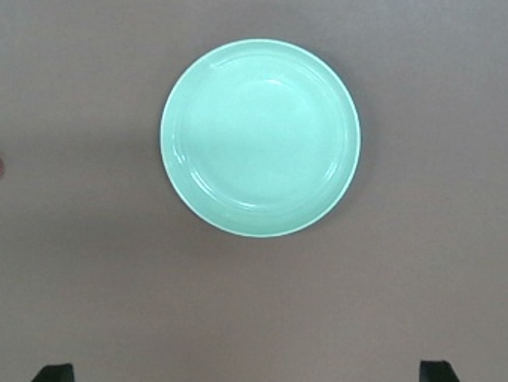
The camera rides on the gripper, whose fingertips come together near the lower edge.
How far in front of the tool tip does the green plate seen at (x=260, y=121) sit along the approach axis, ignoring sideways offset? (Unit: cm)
43.9 cm
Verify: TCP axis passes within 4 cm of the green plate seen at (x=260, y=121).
no
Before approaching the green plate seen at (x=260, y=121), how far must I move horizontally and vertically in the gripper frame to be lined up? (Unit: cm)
left by 1.1 cm; up by 4.9 cm
